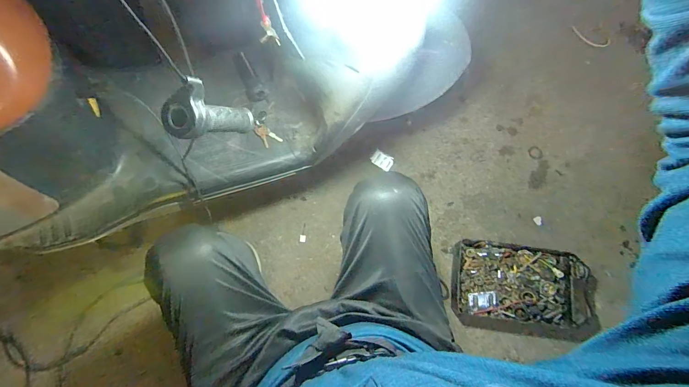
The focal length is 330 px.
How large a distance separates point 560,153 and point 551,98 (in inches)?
7.40

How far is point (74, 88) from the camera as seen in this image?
586mm

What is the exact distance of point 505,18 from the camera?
3.614 feet

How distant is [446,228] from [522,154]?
349 millimetres

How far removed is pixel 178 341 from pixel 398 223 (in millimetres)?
383

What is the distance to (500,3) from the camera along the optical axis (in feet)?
3.595

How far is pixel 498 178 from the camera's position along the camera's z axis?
41.09 inches

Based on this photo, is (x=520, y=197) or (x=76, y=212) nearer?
(x=76, y=212)

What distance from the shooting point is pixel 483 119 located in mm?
1095

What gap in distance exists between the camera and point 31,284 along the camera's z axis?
0.982 metres

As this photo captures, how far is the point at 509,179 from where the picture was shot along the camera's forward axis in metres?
1.041

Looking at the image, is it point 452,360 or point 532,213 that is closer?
point 452,360

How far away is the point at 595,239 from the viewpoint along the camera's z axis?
0.937 meters

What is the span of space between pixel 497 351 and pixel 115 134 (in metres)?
1.081

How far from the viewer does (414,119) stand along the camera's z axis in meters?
1.089

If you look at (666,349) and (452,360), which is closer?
(666,349)

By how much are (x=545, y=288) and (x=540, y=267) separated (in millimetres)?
56

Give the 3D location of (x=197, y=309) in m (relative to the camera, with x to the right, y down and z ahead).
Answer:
(-0.219, 0.174, 0.490)

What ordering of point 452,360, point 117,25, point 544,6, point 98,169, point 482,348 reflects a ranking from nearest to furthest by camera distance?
point 452,360 → point 117,25 → point 98,169 → point 482,348 → point 544,6

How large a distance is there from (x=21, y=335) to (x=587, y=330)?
1.576m

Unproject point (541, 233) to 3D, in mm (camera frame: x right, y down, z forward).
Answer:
(599, 123, 999)

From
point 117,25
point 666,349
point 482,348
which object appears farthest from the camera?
point 482,348

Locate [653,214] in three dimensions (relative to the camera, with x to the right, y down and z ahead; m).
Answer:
(0.240, 0.016, 0.255)
